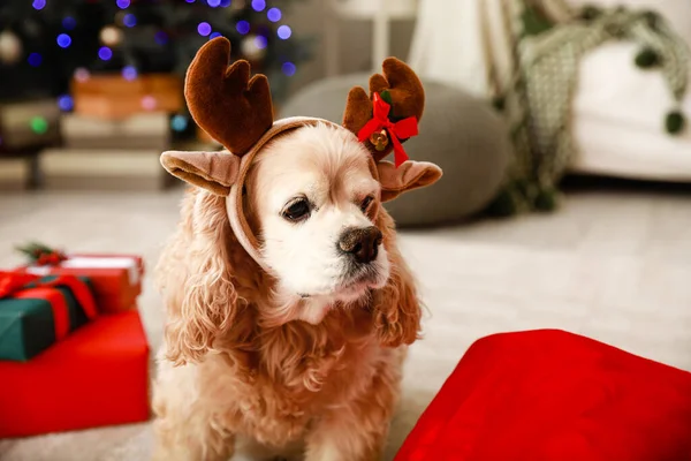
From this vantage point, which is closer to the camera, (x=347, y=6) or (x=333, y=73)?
(x=347, y=6)

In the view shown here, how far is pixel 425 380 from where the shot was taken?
1.53 m

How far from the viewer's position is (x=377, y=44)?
12.2ft

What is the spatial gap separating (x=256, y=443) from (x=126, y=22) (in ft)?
8.25

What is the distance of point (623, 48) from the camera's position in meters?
3.27

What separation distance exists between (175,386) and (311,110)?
1.62 m

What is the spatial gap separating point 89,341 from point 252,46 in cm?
218

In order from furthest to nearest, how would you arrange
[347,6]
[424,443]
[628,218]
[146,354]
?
[347,6] > [628,218] > [146,354] > [424,443]

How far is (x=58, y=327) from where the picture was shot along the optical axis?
51.2 inches

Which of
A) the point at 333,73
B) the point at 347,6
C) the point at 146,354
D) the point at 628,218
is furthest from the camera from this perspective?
the point at 333,73

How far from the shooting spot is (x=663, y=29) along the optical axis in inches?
131

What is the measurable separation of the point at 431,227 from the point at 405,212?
7.5 inches

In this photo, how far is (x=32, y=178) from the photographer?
3445mm

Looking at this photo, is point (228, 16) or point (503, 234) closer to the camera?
point (503, 234)

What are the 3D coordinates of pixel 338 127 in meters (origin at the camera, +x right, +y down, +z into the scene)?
(-0.01, -0.15, 1.01)

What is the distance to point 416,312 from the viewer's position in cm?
111

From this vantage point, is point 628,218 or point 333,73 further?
point 333,73

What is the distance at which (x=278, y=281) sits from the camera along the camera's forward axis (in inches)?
40.7

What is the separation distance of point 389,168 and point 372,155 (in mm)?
44

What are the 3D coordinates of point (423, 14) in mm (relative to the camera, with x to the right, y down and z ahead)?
(391, -1087, 3566)

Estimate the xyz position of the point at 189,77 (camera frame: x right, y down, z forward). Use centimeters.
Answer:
(-20, -20, 92)

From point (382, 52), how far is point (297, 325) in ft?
9.29

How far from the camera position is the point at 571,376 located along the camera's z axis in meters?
0.98
